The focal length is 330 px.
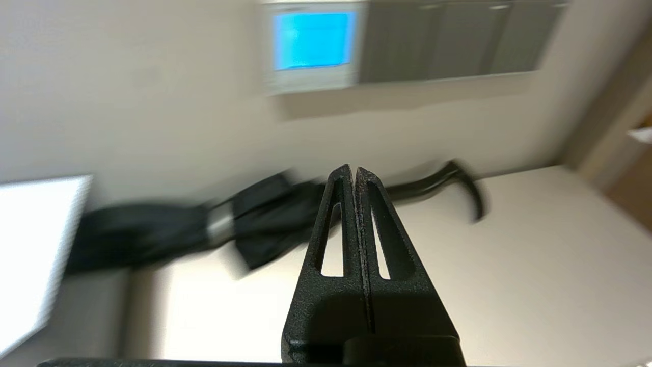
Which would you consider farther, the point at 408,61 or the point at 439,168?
the point at 439,168

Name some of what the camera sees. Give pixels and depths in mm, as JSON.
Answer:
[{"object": "panel", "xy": [311, 46], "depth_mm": 316}]

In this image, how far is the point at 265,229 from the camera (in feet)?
1.207

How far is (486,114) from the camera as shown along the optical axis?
0.464 m

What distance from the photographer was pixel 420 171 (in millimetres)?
507

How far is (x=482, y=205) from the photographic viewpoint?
1.485ft

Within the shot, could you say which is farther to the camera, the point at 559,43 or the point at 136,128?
the point at 559,43

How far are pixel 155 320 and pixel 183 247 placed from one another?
0.078 m

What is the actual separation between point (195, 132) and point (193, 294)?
173 millimetres

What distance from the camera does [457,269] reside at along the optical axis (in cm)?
40.0

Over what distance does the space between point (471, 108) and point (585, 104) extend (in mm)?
214

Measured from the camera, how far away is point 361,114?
15.95 inches

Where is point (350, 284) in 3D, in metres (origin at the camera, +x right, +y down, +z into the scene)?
(0.006, 0.023, 0.080)

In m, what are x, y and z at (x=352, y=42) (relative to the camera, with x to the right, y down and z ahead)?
(0.025, -0.143, 0.324)

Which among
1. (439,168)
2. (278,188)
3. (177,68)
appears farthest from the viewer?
(439,168)

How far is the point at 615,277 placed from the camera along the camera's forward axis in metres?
0.411

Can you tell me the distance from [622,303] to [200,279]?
0.486 metres

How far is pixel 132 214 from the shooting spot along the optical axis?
1.160 ft
